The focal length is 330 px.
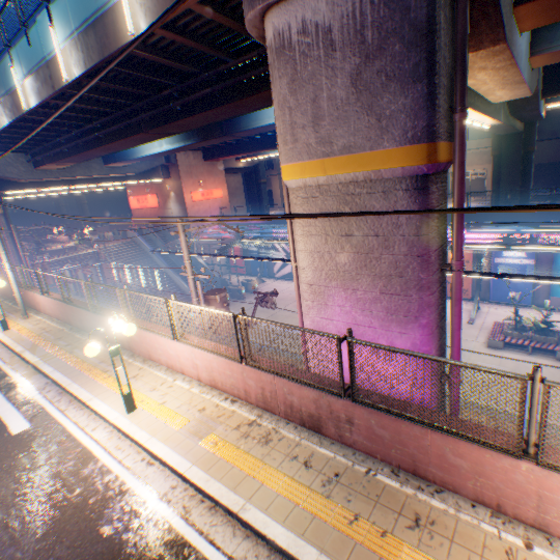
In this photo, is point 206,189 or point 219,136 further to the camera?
point 206,189

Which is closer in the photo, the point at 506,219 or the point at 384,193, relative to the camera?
the point at 384,193

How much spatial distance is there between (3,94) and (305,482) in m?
22.9

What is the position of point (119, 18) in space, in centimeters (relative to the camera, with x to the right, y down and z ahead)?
(-483, -794, 1006)

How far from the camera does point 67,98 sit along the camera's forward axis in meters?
15.6

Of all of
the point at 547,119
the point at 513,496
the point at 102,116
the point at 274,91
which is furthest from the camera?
the point at 547,119

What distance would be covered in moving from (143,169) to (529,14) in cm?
3337

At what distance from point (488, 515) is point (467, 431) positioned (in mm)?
1103

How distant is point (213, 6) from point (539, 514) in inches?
493

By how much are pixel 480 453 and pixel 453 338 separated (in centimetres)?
264

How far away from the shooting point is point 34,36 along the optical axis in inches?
536

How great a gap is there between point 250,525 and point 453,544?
9.17ft

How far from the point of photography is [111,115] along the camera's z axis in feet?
59.5

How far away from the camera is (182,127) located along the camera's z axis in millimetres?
16279

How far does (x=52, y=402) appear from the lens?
30.3 ft

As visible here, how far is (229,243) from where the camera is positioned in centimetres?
2385

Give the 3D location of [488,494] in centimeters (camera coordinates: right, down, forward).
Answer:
(292, 298, 458)

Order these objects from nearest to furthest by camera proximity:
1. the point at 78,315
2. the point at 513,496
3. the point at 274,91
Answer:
the point at 513,496 < the point at 274,91 < the point at 78,315

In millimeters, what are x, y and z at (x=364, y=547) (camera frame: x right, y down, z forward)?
(1135, 3547, 4463)

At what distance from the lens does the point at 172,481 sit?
20.3 ft

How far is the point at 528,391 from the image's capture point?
15.3 m

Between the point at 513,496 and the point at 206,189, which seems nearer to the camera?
the point at 513,496

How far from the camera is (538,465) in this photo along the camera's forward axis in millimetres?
3975
